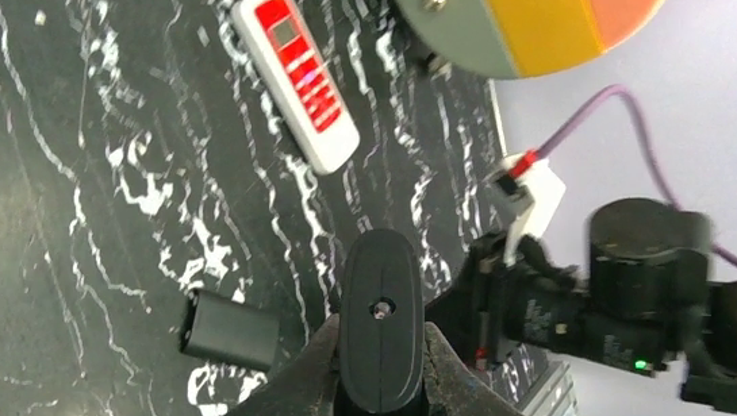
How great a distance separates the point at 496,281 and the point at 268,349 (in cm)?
16.3

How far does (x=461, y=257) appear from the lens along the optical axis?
62.6 cm

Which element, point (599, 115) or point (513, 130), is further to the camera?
point (513, 130)

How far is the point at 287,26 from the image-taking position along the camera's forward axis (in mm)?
429

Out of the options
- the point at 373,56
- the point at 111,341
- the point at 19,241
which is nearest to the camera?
the point at 19,241

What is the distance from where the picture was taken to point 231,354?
35.2 centimetres

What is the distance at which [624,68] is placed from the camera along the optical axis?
73.2cm

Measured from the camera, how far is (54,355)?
27.4cm

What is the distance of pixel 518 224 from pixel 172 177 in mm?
232

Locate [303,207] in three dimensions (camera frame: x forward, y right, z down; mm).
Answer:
(435, -47, 0)

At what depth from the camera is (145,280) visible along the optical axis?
1.049 feet

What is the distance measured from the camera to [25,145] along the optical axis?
0.283 m

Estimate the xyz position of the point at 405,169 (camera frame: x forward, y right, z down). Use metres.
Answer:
(0.558, 0.035, -0.035)

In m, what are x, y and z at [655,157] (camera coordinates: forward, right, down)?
(0.723, 0.360, -0.063)

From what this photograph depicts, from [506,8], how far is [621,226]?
0.262 m

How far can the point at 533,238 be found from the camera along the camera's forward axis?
412 millimetres

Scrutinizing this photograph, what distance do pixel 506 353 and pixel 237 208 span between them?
0.726ft

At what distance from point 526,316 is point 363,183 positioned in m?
0.179

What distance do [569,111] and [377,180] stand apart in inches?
15.04

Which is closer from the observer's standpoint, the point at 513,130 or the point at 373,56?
the point at 373,56

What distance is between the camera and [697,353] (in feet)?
1.115

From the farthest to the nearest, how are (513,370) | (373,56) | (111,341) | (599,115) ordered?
(599,115) → (513,370) → (373,56) → (111,341)

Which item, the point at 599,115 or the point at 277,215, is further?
the point at 599,115
